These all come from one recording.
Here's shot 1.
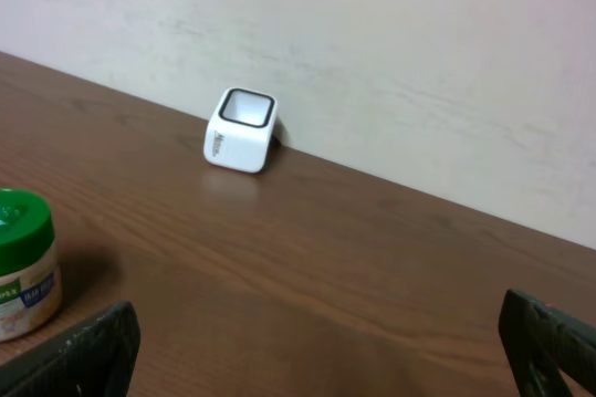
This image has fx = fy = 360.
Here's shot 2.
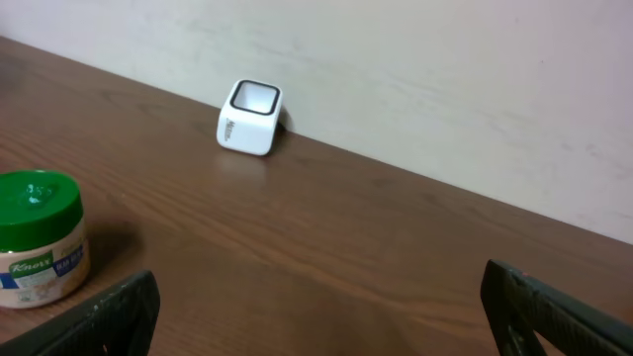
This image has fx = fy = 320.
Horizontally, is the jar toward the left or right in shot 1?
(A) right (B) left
B
